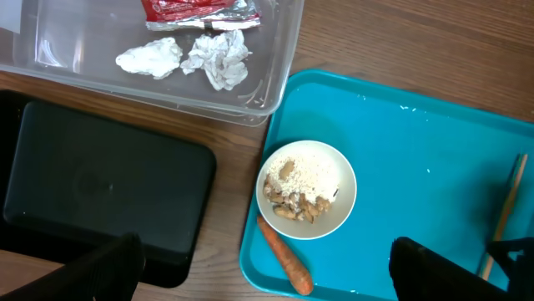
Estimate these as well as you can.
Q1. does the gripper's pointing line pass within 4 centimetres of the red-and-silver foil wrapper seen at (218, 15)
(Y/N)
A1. N

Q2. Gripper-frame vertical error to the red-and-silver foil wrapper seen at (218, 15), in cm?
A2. up by 7.5 centimetres

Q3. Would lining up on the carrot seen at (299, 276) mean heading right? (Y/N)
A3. Y

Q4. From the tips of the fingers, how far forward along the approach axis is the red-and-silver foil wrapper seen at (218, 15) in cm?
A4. 26.7 centimetres

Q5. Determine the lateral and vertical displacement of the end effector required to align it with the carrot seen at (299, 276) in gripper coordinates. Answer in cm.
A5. right by 4.1 centimetres, then down by 22.8 centimetres

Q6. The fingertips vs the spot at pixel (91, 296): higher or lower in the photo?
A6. higher

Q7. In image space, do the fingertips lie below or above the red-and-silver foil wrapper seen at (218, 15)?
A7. below

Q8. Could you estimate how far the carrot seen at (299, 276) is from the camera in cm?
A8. 35.1 centimetres

